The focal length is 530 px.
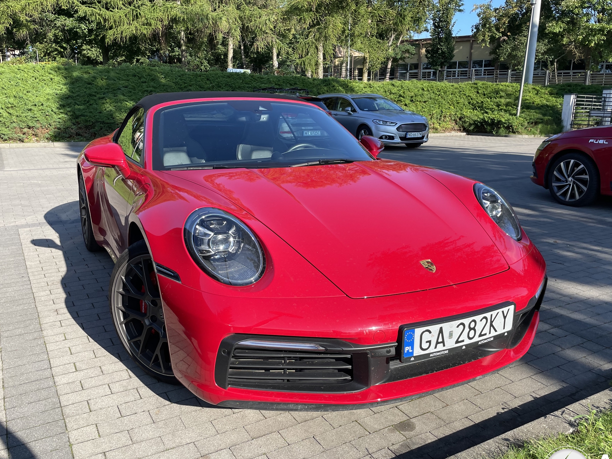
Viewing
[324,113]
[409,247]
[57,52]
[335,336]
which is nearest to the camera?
[335,336]

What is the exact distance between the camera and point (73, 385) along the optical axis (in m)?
2.84

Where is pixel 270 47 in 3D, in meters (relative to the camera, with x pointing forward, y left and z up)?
(38.21, 2.57, 13.07)

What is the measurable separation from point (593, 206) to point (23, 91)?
15021mm

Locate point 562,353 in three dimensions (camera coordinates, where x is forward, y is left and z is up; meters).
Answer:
(3.13, -1.54, -0.74)

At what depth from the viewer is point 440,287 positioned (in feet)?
7.37

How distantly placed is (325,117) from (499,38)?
51.4 meters

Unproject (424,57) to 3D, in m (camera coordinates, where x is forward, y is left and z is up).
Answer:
(61.95, -13.90, 20.15)

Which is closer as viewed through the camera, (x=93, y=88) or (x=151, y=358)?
(x=151, y=358)

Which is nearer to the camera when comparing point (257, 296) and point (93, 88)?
point (257, 296)

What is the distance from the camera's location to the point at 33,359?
3.13 metres

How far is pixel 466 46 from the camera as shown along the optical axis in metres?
57.7

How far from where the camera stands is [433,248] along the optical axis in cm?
246

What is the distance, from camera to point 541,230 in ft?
19.4

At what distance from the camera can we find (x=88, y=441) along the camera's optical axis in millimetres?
2363

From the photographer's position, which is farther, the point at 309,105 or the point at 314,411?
the point at 309,105

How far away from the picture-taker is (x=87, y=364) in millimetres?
3061

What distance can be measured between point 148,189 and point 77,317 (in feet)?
4.42

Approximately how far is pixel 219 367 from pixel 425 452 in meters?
0.96

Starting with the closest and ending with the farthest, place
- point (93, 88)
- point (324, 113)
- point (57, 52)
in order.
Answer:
1. point (324, 113)
2. point (93, 88)
3. point (57, 52)

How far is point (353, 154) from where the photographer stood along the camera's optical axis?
360cm

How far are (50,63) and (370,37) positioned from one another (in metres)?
22.4

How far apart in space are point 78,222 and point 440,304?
5.49 m
